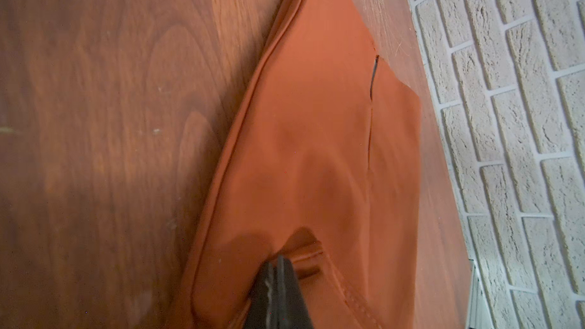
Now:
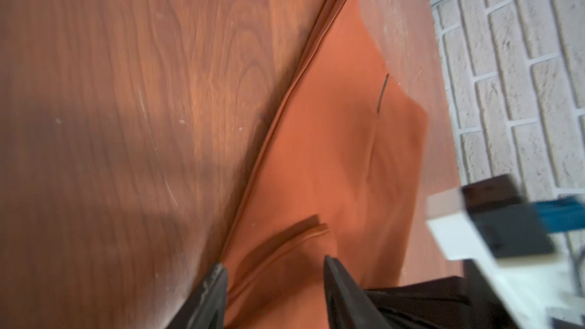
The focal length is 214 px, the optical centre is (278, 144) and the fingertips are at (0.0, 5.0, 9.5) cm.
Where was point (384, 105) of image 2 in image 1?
[376, 89]
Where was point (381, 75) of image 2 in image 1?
[371, 54]
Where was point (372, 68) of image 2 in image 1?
[361, 43]
